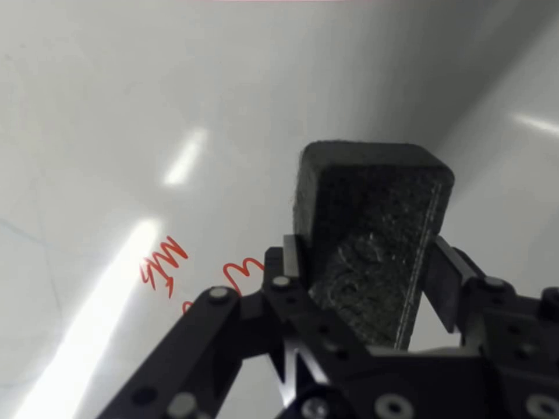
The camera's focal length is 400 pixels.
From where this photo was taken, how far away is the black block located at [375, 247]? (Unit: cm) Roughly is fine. It's about 14 cm away.
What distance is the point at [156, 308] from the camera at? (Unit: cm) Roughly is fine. The depth is 27 cm.
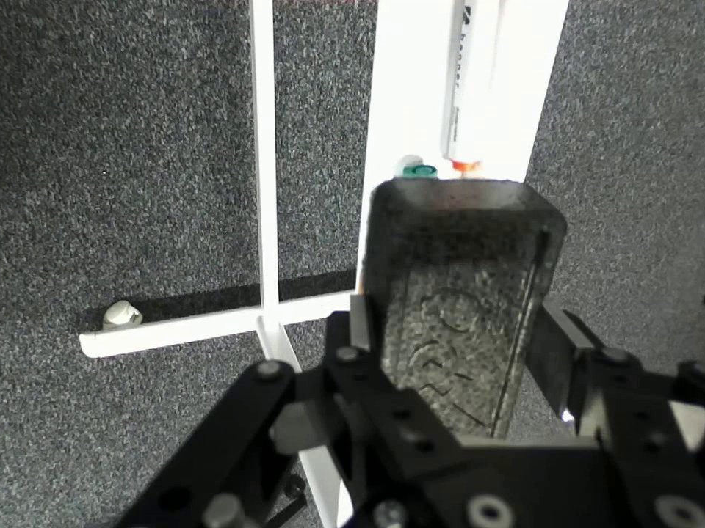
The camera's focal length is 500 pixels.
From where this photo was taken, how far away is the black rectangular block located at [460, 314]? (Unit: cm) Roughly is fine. It's about 14 cm away.
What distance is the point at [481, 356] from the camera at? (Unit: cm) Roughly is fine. The depth is 15 cm.
